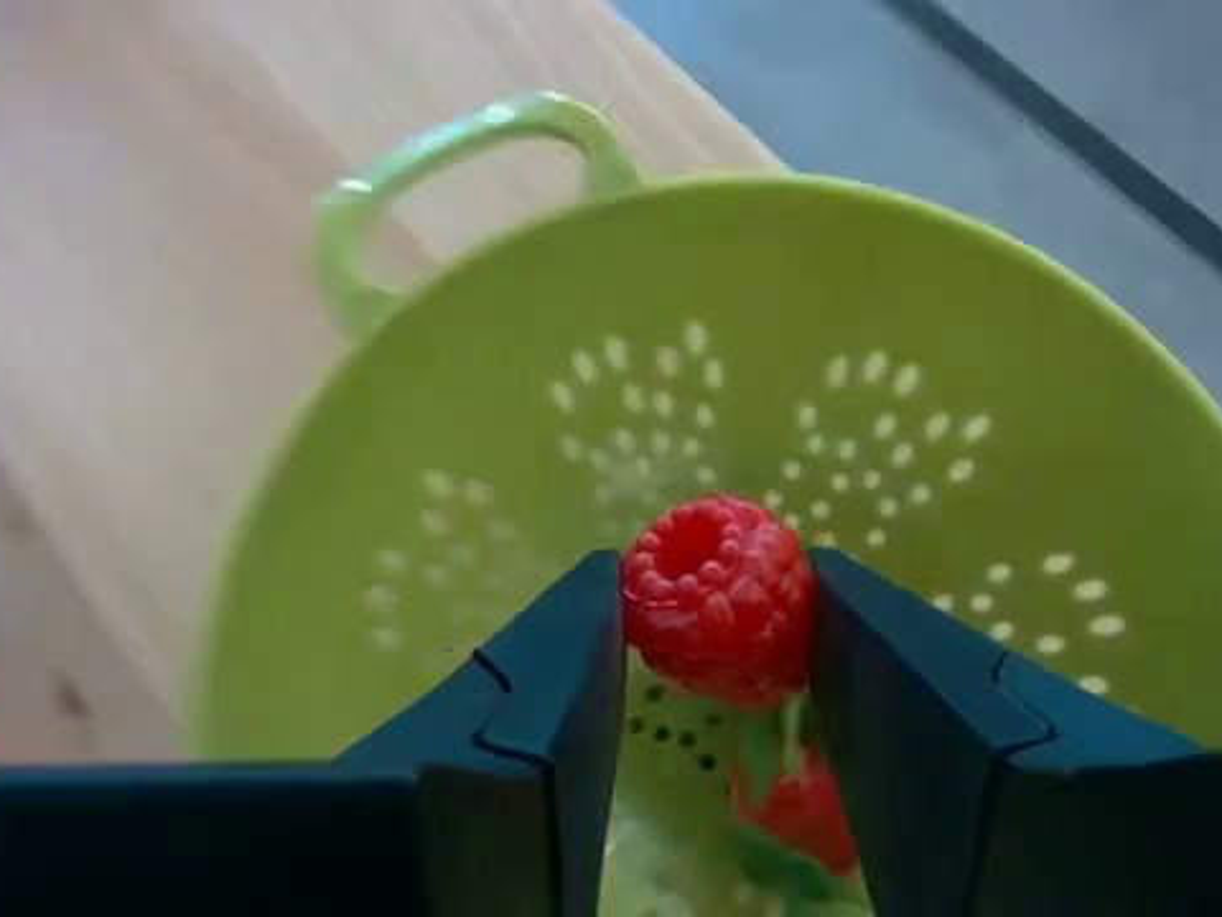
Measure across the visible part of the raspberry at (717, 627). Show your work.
Physical size ≈ 2.5 cm
Edge pixels: (717, 495), (717, 699)
Size in the image = 699 - 495 = 204 px
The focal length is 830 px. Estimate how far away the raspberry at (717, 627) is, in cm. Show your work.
Depth = focal length * physical size / size in the image = 830 * 2.5 / 204 = 10.2 cm
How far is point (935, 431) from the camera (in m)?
0.156
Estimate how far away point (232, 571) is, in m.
0.109
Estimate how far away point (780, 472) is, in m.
0.169
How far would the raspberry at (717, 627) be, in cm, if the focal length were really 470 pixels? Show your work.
Depth = focal length * physical size / size in the image = 470 * 2.5 / 204 = 5.8 cm
